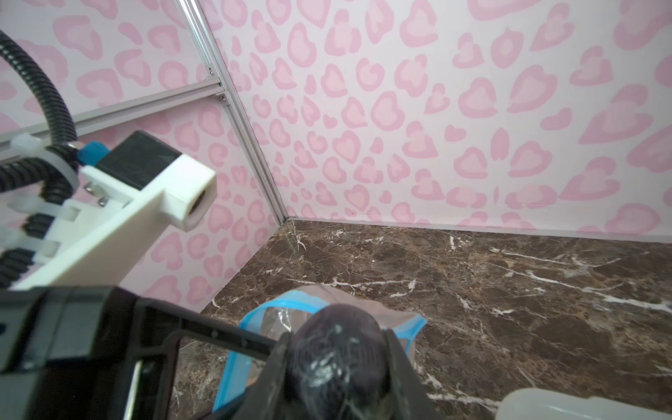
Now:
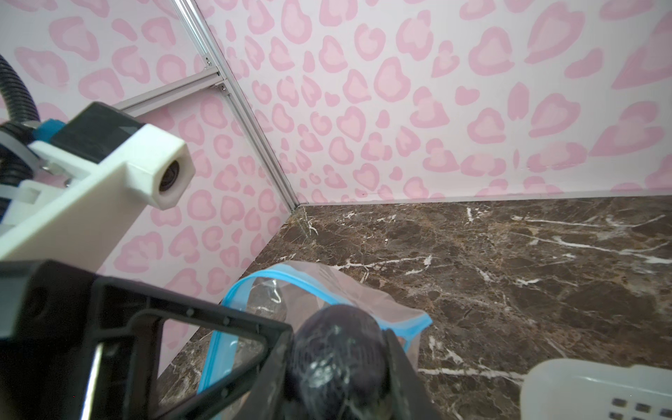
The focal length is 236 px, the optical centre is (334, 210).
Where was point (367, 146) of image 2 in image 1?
[360, 168]
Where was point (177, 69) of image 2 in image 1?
[180, 75]
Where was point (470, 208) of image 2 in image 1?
[453, 236]
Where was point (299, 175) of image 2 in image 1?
[291, 189]
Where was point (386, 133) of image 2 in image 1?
[379, 159]
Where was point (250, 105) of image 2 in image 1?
[248, 117]
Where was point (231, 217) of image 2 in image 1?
[219, 225]
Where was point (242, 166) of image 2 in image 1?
[235, 175]
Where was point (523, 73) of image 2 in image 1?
[505, 120]
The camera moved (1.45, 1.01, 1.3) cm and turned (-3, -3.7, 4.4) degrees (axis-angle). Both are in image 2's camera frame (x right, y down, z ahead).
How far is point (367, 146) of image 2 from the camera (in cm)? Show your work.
Same point in image 1: (360, 168)
Lens distortion: small
With the camera's turn undone = (360, 168) rotated by (3, 3.7, -4.4) degrees = (372, 152)
Parallax in y = 152 - 146 = 6 px, too small to triangulate
Depth ≈ 55.8 cm
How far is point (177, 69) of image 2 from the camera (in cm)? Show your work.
Same point in image 1: (180, 75)
Lens distortion: small, but non-square pixels can throw off triangulation
Depth ≈ 53.7 cm
